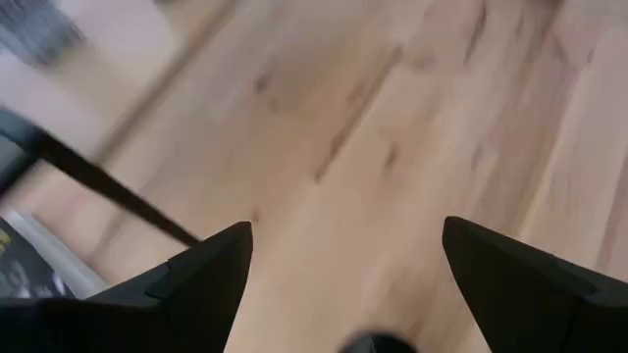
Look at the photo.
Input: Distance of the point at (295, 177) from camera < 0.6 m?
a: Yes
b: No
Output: a
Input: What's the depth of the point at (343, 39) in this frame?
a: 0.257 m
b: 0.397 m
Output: b
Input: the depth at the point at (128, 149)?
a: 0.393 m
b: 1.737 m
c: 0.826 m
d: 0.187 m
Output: a
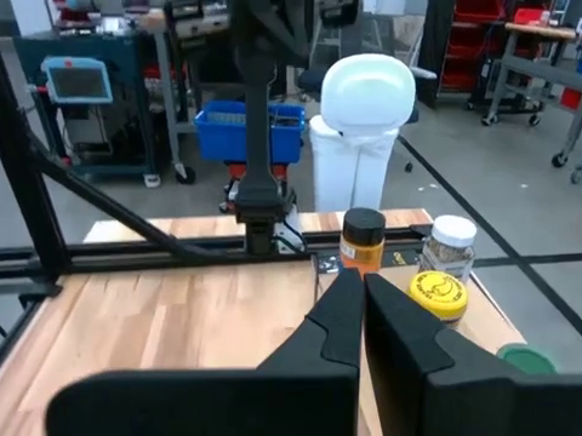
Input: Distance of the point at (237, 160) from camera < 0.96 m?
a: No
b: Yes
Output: a
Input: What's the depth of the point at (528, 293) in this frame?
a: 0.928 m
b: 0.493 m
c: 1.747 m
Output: c
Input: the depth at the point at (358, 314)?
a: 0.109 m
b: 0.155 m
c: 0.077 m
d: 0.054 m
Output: c
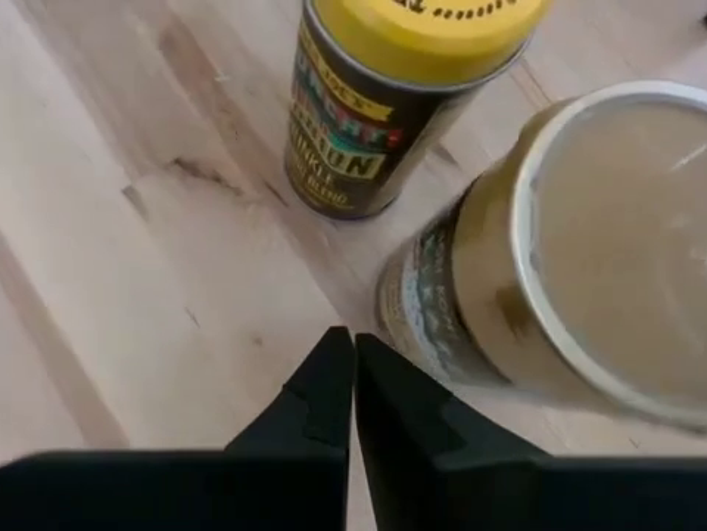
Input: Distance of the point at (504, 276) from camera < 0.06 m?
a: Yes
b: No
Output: b
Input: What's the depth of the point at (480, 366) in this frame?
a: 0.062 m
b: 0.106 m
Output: b
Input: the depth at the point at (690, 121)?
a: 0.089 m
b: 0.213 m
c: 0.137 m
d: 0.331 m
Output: a
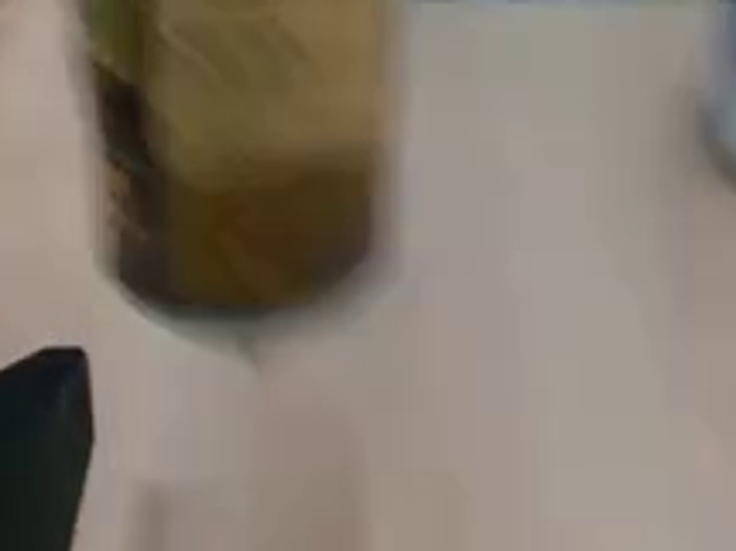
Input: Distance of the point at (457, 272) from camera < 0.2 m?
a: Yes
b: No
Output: b
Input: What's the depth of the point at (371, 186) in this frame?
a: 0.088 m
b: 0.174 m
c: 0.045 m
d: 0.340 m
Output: b
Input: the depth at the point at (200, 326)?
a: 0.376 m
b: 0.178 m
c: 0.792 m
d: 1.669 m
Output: b
